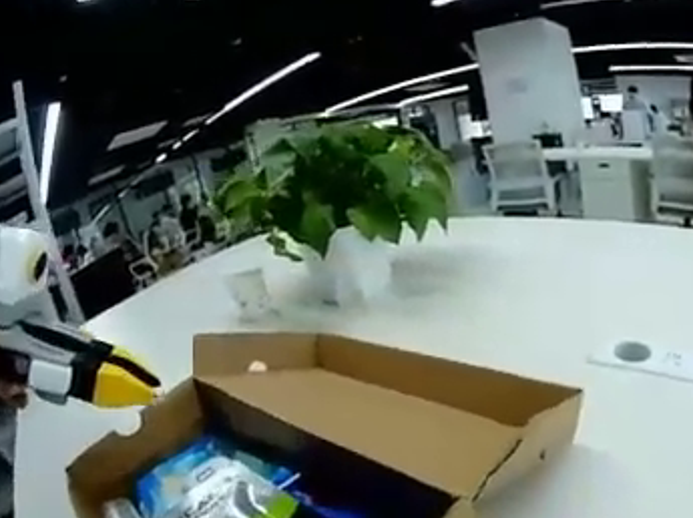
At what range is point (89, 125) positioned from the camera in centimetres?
434.0

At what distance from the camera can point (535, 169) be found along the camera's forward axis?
2967mm

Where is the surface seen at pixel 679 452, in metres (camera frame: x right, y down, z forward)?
(0.245, 0.130, 0.216)

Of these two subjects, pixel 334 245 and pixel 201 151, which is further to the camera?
pixel 201 151

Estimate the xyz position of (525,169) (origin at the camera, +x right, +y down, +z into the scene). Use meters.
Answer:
(1.324, -0.739, 3.021)

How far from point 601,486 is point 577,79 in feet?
19.800

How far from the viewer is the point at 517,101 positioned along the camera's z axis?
4.933m

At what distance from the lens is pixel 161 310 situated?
1107 millimetres

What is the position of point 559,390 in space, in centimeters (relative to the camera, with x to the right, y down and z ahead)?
(15.5, 9.1, 27.0)

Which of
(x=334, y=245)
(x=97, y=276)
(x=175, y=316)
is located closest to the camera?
(x=334, y=245)

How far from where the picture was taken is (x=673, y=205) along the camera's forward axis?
2294 millimetres

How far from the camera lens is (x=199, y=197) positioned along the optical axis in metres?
6.040

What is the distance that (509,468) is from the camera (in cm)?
17.1

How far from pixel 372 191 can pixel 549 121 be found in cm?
511.2

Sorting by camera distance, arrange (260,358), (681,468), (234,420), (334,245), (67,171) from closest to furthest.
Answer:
(681,468) < (234,420) < (260,358) < (334,245) < (67,171)

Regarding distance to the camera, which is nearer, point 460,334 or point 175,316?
point 460,334

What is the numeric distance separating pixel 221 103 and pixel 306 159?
5.807 m

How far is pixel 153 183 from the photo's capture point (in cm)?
585.9

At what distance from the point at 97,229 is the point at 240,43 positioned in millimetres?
3284

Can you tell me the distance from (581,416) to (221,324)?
26.58 inches

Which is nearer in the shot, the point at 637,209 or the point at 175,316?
the point at 175,316

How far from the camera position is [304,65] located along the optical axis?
5234 millimetres

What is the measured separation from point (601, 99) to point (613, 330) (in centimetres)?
622.9
